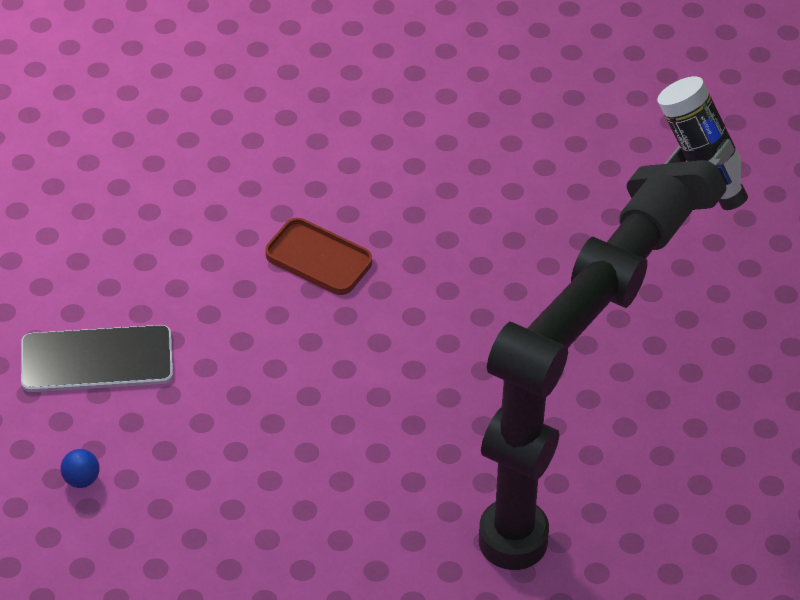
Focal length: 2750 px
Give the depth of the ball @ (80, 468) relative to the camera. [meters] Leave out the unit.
2.79

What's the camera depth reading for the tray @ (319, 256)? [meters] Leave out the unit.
3.02

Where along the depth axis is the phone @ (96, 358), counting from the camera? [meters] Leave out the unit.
2.92

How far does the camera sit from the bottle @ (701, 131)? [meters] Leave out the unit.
2.81

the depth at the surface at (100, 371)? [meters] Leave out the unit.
2.91

